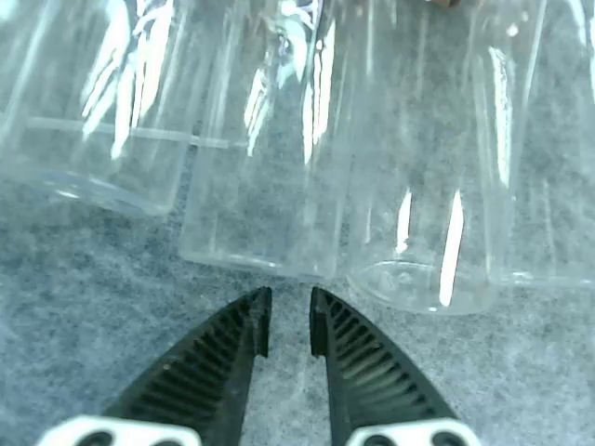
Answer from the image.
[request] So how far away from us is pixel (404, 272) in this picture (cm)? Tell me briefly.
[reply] Measured from the camera, pixel (404, 272) is 13.7 cm away.
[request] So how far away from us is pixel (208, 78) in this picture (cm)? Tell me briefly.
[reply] Measured from the camera, pixel (208, 78) is 13.4 cm away.
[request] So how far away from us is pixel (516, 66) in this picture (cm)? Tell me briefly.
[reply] Measured from the camera, pixel (516, 66) is 14.8 cm away.
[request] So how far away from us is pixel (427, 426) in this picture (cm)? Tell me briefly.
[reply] Measured from the camera, pixel (427, 426) is 7.6 cm away.
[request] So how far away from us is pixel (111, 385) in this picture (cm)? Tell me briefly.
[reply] Measured from the camera, pixel (111, 385) is 12.3 cm away.
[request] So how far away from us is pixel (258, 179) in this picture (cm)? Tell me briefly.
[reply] Measured from the camera, pixel (258, 179) is 13.3 cm away.
